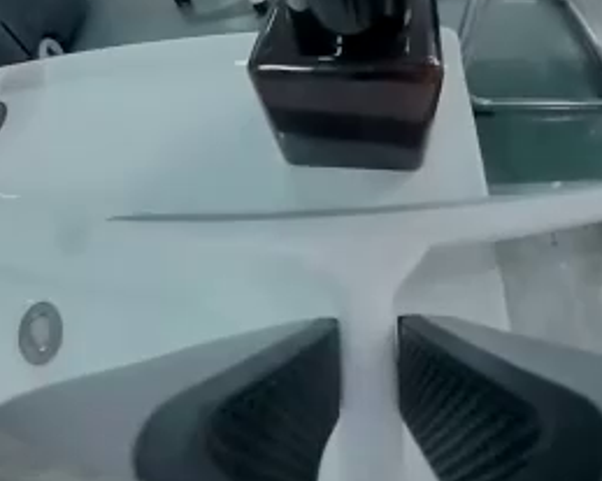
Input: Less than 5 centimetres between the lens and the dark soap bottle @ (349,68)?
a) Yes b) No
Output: b
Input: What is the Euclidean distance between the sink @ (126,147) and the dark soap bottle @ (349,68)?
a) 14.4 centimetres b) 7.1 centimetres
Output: a
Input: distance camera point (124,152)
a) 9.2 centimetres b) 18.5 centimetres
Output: b
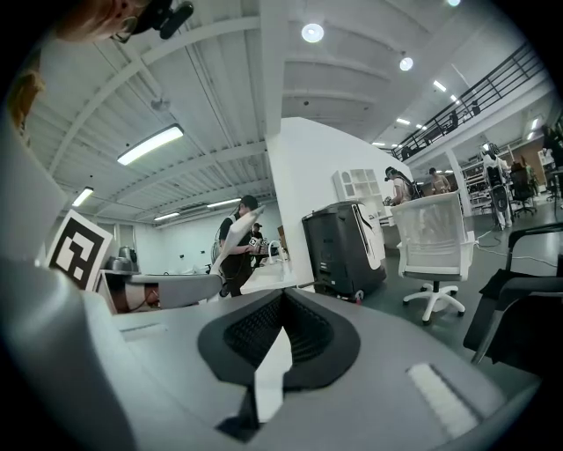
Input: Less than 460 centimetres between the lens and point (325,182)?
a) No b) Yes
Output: b
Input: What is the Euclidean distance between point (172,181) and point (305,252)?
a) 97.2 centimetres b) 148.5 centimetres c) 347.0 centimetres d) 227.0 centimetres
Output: c
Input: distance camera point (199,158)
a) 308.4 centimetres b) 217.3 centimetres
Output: b
